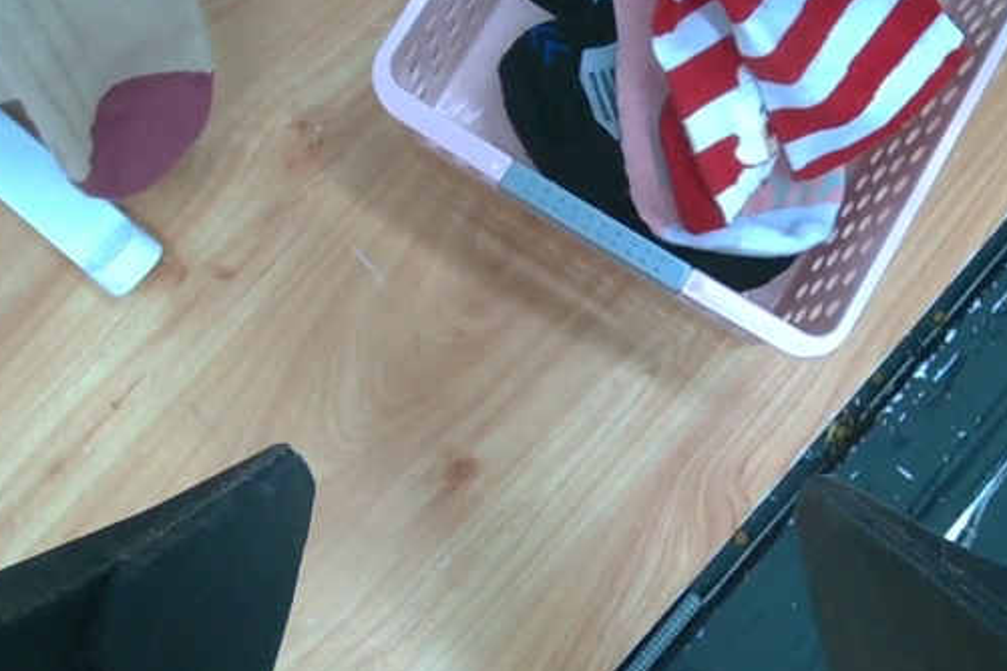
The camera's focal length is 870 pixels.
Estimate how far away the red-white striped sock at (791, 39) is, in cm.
32.1
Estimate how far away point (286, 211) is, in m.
0.40
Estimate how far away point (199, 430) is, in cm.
39.3
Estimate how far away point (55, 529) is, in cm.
38.5
